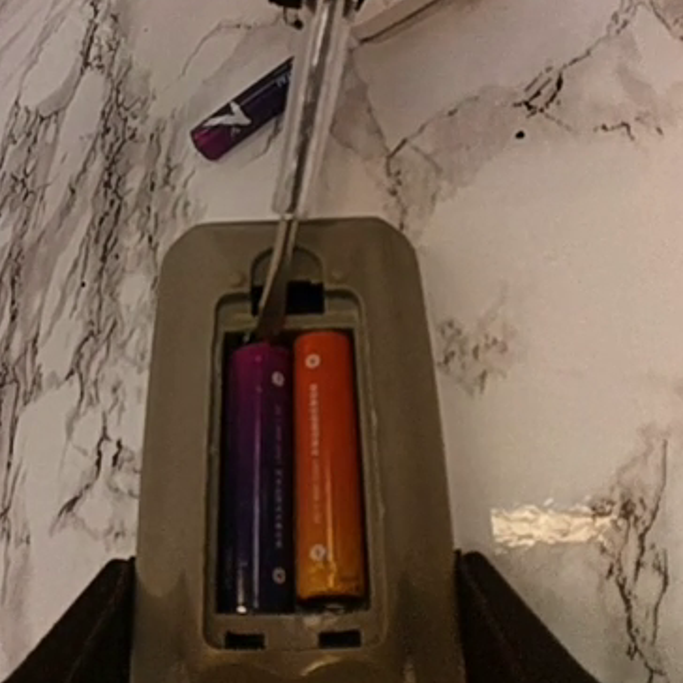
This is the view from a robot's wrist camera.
Where along the depth axis is the dark blue battery seen at (254,575), counting from the camera?
Answer:
3.2 inches.
What's the grasp width for the dark blue battery seen at (254,575)?
Answer:
0.4 inches.
